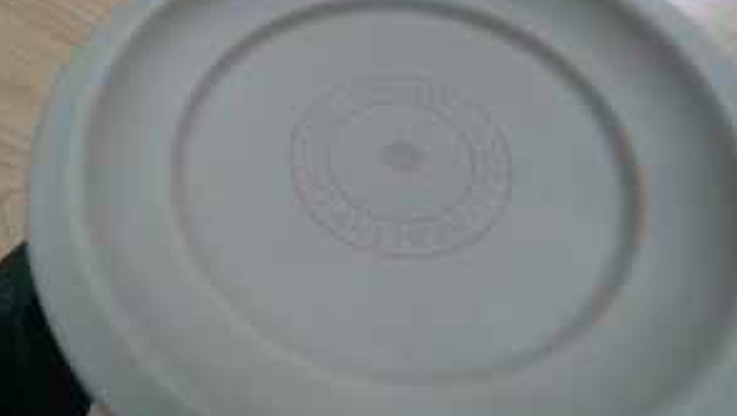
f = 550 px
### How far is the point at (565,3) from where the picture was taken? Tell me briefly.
Approximately 3.5 in.

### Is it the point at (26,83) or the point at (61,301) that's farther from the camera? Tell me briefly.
The point at (26,83), it's more distant.

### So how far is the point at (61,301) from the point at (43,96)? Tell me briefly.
My estimate is 5.8 in.

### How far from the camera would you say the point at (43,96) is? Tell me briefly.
6.9 in.

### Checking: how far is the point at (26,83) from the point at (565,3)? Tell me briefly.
It's about 6.8 in.

